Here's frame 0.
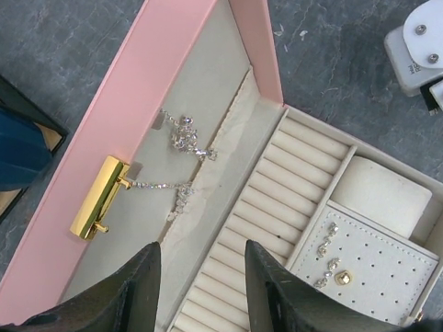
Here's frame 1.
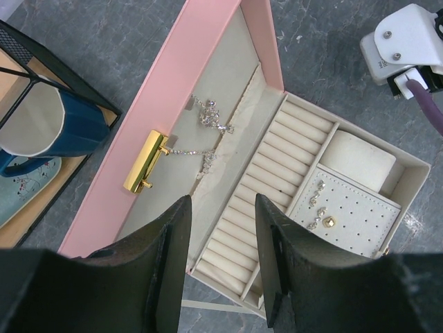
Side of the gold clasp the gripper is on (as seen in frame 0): right
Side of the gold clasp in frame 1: left.
